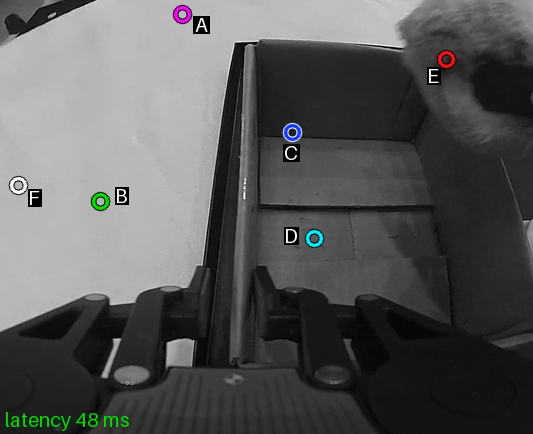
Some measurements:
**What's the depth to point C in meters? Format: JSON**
{"answer_m": 0.28}

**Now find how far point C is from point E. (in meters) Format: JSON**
{"answer_m": 0.17}

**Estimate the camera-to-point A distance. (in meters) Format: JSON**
{"answer_m": 0.41}

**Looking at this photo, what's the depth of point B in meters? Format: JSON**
{"answer_m": 0.27}

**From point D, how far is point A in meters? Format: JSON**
{"answer_m": 0.38}

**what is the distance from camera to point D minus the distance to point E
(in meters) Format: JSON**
{"answer_m": 0.13}

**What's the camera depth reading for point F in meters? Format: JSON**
{"answer_m": 0.28}

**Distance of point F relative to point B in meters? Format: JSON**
{"answer_m": 0.11}

